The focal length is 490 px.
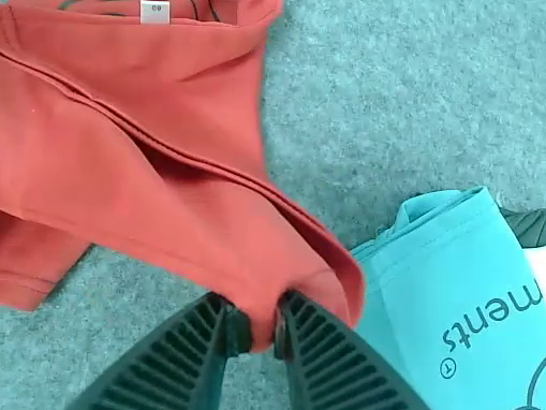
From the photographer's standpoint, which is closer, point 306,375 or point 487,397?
point 306,375

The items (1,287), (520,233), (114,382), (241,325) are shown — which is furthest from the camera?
(520,233)

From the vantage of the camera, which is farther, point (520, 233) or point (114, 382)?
point (520, 233)

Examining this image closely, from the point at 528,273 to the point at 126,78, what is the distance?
23.7 centimetres

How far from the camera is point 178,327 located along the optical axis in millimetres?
112

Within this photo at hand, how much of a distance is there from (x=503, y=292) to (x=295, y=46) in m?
0.201

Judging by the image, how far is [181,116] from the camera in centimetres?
24.7

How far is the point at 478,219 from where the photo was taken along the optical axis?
269mm

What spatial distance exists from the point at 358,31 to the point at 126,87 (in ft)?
0.599

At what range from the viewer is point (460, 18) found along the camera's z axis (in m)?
0.371

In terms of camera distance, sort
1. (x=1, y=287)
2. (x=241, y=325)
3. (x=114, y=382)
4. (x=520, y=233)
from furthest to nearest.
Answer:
(x=520, y=233), (x=1, y=287), (x=241, y=325), (x=114, y=382)

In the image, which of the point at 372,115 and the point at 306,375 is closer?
the point at 306,375

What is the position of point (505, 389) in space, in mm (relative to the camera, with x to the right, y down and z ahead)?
(129, 102, 269)

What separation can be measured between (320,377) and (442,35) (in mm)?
333

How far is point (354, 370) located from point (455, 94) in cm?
30.8

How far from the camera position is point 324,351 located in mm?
105

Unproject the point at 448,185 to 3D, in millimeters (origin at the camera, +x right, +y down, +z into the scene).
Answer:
(124, -14, 343)

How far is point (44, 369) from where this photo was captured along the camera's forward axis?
0.841 feet

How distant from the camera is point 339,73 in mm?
335

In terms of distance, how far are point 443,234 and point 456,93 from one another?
0.140 metres

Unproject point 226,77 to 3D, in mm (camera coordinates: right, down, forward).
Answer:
(-25, -70, 270)

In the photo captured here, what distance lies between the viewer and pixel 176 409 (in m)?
0.089

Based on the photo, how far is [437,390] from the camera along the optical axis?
0.265m
